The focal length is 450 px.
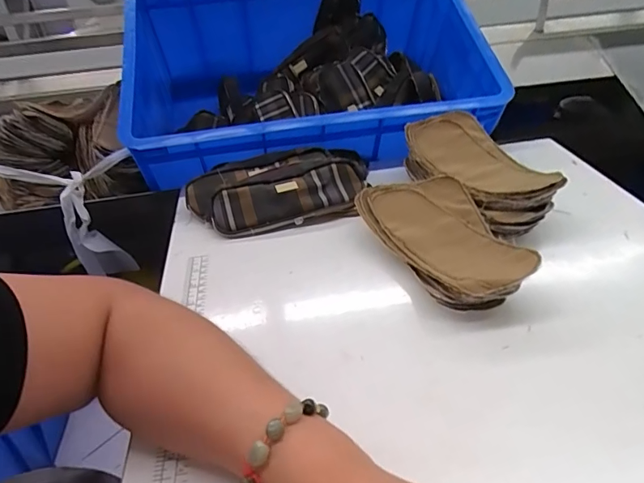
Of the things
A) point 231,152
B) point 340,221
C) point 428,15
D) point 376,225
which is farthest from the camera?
point 428,15

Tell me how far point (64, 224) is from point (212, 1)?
44.4 cm

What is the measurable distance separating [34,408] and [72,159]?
1.664 ft

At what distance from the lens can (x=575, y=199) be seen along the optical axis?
53.0 cm

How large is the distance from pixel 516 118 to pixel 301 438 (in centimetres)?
95.5

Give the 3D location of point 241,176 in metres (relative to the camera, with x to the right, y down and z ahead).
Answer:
(-0.099, -0.080, 0.547)

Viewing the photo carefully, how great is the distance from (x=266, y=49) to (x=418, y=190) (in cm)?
58.1

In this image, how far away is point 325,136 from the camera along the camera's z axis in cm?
60.0

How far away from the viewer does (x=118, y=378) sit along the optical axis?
0.292m

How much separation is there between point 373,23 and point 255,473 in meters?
0.778

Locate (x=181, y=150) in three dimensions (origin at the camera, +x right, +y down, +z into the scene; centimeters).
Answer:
(-18.1, -11.8, 57.0)

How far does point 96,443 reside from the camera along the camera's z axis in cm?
67.9

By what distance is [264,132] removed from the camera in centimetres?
57.5

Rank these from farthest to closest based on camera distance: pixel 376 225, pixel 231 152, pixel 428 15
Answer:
pixel 428 15, pixel 231 152, pixel 376 225

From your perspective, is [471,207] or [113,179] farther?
[113,179]

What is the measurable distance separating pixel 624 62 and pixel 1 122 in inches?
43.64

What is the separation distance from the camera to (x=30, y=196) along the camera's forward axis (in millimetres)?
621

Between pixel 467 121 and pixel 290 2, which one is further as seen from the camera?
pixel 290 2

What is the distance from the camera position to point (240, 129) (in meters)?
0.573

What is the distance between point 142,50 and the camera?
78.2 centimetres

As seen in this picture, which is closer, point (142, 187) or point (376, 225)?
point (376, 225)

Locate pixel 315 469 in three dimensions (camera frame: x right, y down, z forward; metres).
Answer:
(-0.004, 0.119, 0.235)

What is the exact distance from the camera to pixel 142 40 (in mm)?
762
